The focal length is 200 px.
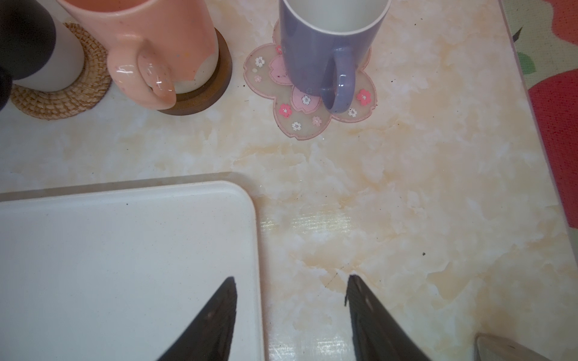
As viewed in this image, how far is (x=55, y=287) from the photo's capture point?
0.595ft

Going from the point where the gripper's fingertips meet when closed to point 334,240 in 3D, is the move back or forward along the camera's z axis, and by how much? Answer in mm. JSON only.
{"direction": "forward", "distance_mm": 106}

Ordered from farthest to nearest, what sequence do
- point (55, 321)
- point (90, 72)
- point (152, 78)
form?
point (90, 72) → point (55, 321) → point (152, 78)

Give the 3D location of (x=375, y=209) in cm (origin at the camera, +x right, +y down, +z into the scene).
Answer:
(8.9, 3.3, 20.9)

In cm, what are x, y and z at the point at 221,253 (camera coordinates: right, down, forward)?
(-6.5, 7.0, 19.3)

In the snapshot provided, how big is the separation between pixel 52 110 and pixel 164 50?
0.166m

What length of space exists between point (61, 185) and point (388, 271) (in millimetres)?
333

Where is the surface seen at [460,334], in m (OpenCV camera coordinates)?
(0.160, 0.140, 0.190)

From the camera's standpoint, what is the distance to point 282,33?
0.178 metres

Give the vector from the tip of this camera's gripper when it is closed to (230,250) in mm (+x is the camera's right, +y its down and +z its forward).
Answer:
(-58, 16, 98)

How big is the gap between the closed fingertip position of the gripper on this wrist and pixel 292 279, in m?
0.106

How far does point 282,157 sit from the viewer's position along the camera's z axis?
217 mm

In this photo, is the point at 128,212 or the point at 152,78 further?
the point at 128,212

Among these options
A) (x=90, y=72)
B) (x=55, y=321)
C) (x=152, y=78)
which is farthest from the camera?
(x=90, y=72)

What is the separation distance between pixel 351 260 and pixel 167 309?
0.175m

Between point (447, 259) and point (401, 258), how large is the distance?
4.7 cm

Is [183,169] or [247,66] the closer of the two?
[183,169]

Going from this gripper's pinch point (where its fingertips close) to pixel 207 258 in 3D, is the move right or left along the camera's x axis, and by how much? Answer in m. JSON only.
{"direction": "left", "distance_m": 0.079}

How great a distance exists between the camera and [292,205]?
20.6cm

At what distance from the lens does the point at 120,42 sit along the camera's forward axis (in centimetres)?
13.4

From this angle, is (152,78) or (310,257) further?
(310,257)

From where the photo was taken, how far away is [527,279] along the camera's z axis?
201 mm

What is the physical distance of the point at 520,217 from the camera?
0.213 m

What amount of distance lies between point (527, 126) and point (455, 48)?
0.118 m

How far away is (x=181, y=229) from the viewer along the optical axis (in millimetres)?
196

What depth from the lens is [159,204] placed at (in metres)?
0.200

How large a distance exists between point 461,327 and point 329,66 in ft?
0.838
